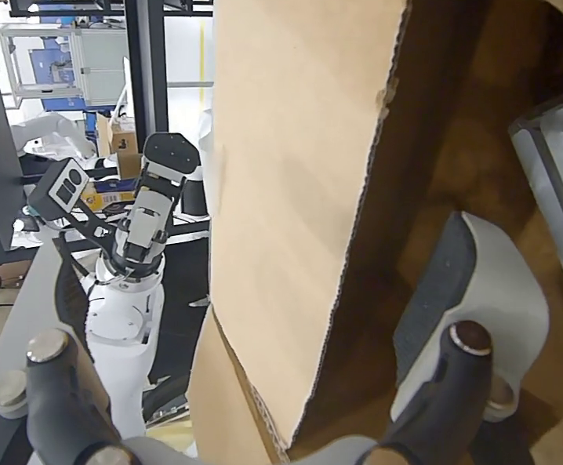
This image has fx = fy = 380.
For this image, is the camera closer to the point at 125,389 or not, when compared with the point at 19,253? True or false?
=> true
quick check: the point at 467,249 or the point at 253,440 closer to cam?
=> the point at 467,249
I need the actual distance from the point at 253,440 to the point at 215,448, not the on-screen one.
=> approximately 2.9 inches
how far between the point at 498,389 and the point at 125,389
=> approximately 22.7 inches
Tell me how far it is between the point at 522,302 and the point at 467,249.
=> approximately 0.6 inches
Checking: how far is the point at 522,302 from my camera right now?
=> approximately 3.1 inches
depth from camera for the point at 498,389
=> approximately 3.1 inches
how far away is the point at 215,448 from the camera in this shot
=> approximately 10.7 inches
